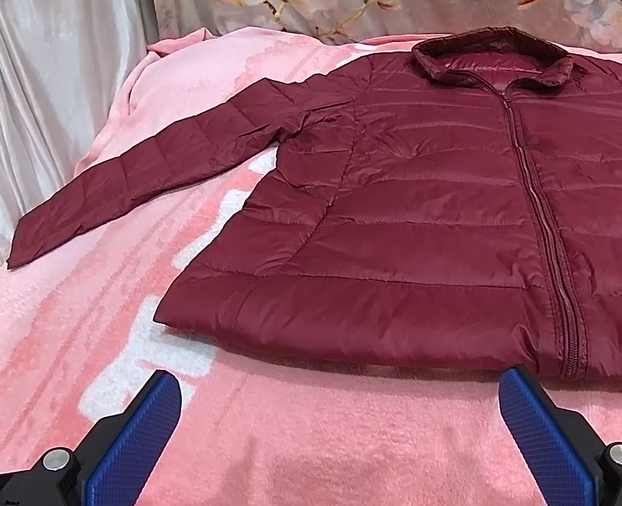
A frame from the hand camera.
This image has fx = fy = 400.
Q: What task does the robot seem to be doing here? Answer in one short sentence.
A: It seems to be getting ready to fold the clothing laid out on the bed or similar surface.
Q: Where along the depth axis is the maroon quilted puffer jacket at pixel (477, 229), counting from the camera in cm? Round it.
A: 26
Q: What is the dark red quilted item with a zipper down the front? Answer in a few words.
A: A puffer jacket
Q: distance camera the spot at (445, 220)
In cm, please. Round it.
A: 28
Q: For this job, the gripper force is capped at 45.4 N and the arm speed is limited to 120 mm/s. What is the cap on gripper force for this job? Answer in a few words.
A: 45.4 N
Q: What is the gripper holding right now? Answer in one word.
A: Nothing
